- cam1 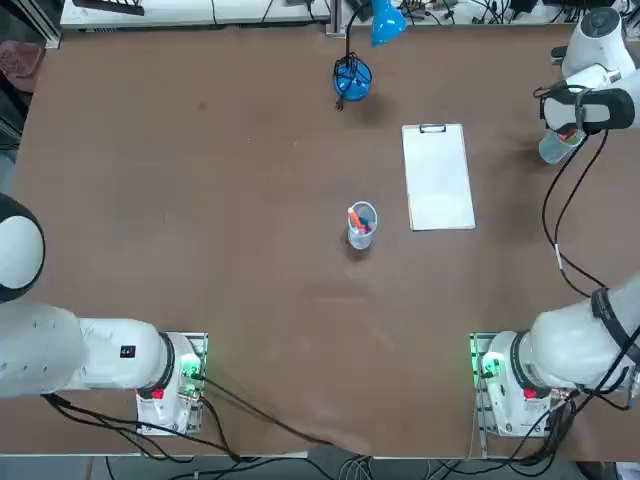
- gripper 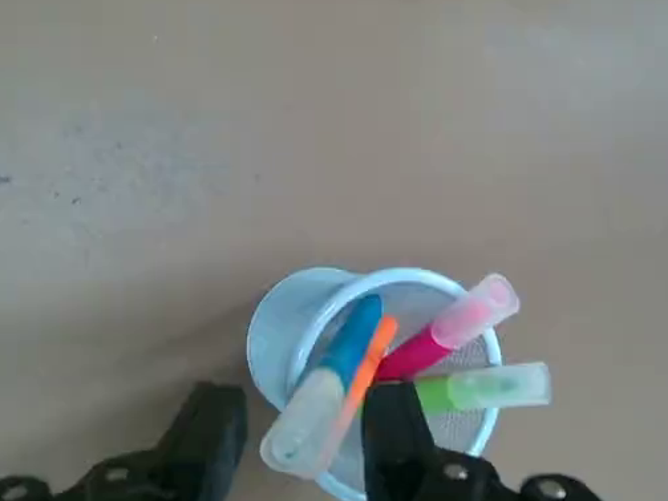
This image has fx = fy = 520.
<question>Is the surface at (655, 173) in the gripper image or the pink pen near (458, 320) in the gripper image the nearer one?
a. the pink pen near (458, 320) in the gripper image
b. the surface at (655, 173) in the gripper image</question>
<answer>a</answer>
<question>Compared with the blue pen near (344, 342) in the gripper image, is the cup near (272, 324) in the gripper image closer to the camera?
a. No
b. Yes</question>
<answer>a</answer>
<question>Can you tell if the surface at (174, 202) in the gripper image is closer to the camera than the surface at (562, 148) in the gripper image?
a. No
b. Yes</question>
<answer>b</answer>
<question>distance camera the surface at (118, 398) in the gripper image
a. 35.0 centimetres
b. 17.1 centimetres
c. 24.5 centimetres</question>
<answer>c</answer>
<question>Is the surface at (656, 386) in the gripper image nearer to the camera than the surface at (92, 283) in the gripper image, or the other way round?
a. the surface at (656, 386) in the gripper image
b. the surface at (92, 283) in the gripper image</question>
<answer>b</answer>
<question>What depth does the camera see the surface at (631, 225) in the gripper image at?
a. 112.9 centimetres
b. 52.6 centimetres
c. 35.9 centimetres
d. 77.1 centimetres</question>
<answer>c</answer>
